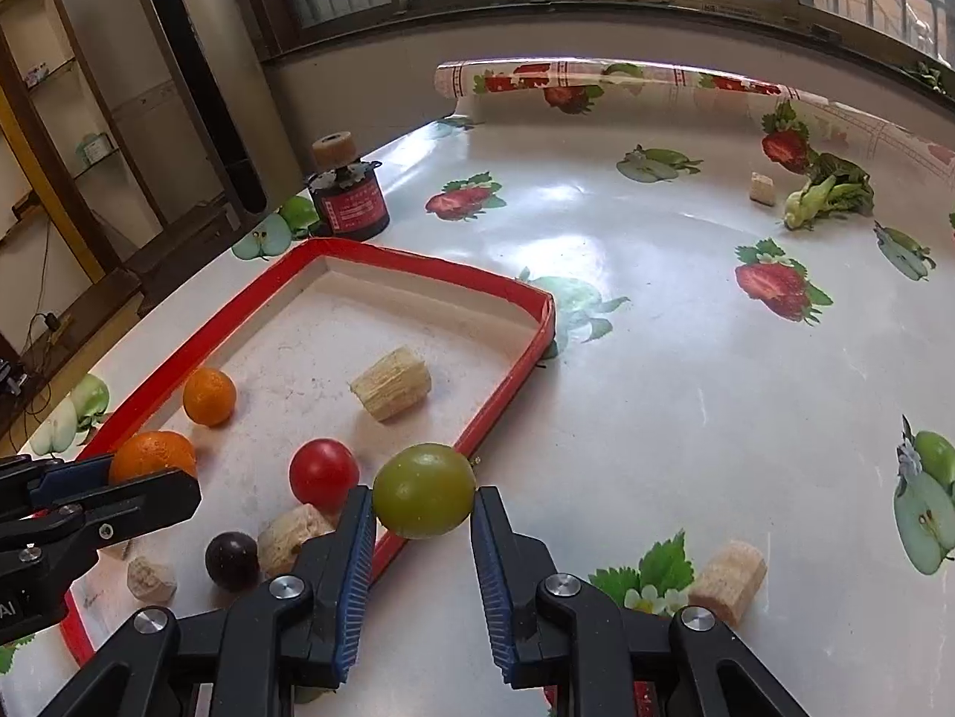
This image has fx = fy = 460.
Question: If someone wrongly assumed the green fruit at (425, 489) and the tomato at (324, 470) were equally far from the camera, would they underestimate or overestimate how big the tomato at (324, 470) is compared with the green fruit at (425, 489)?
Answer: underestimate

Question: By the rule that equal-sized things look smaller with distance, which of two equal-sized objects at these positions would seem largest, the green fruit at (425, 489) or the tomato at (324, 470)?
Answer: the green fruit

